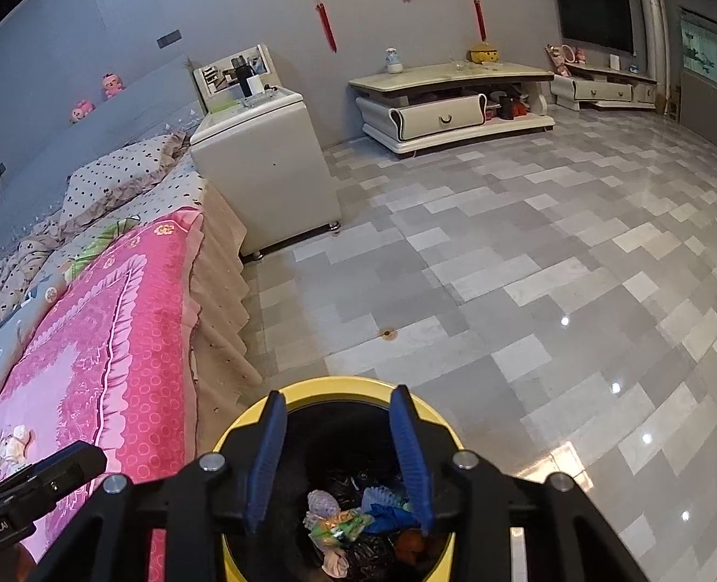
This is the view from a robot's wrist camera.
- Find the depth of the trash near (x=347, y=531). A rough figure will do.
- 36 cm
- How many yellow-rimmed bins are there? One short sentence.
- There is one yellow-rimmed bin.
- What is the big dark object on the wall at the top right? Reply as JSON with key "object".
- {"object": "television"}
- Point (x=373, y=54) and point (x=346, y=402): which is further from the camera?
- point (x=373, y=54)
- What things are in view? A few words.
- bed, trash bin, white cabinet, TV stand, television, gripper
